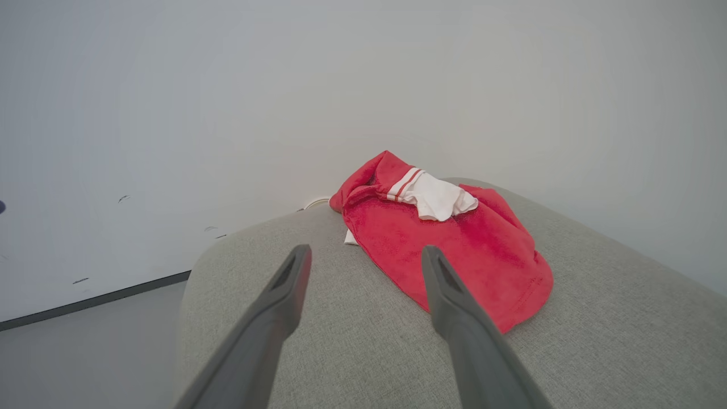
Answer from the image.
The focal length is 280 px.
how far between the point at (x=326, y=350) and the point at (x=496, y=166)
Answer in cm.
60 cm

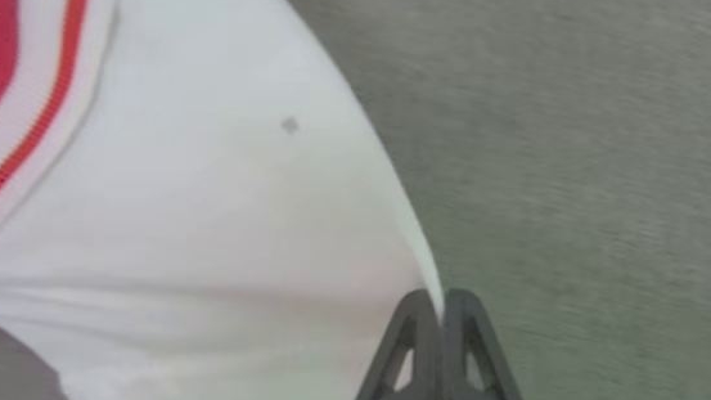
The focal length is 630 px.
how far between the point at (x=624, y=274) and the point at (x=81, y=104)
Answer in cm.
14 cm

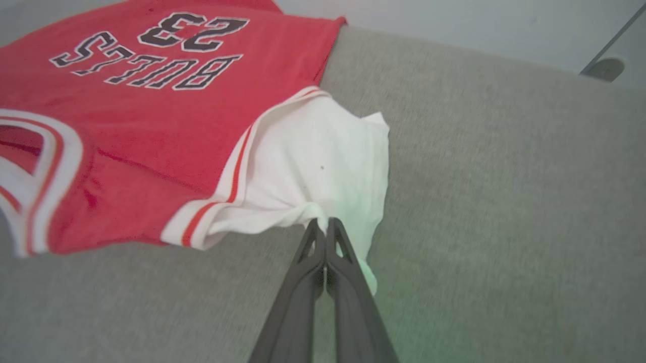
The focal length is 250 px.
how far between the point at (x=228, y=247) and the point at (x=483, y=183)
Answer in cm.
19 cm

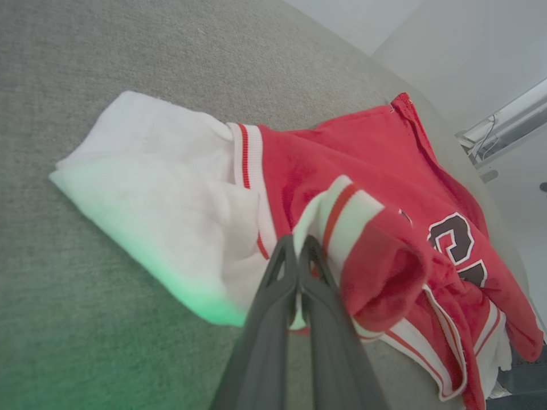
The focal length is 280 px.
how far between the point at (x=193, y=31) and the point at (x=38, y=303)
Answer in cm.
17 cm

